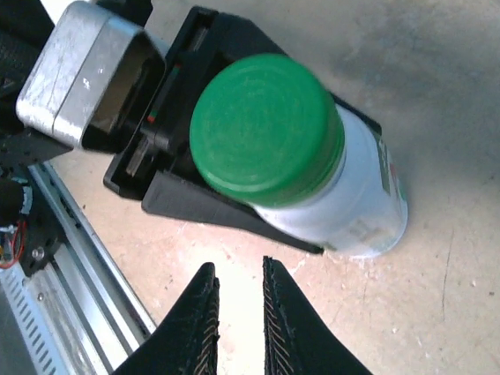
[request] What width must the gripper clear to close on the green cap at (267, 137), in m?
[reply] Approximately 0.042 m.
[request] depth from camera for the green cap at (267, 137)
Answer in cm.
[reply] It's 8.5 cm away.
